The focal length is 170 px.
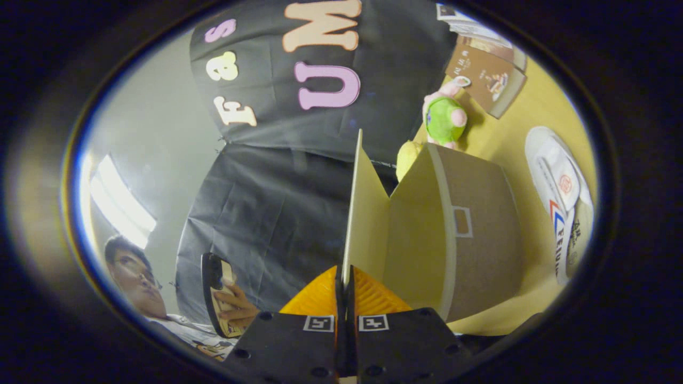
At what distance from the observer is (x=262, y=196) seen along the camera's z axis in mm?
939

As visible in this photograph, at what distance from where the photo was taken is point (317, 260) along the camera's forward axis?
0.770 meters

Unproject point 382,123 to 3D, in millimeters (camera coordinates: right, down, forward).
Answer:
(189, -436, 799)

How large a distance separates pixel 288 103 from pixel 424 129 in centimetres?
71.5

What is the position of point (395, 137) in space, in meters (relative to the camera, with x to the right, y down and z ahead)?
(0.266, -0.374, 0.854)

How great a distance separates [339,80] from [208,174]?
1180 mm

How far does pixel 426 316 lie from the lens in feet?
0.192

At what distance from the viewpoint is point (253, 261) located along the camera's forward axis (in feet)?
2.482

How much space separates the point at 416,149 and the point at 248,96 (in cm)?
99.7

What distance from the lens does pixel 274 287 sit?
0.696 meters

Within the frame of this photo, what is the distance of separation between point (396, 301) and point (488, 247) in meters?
0.131

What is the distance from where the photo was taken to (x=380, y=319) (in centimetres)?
6.2

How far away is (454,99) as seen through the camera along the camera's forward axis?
28.8cm

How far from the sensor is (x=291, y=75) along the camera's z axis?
2.016 ft

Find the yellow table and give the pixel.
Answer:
(533, 106)

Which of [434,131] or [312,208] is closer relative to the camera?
[434,131]

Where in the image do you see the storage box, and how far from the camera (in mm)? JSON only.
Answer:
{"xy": [480, 240], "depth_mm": 136}

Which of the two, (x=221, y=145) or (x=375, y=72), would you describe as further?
(x=221, y=145)
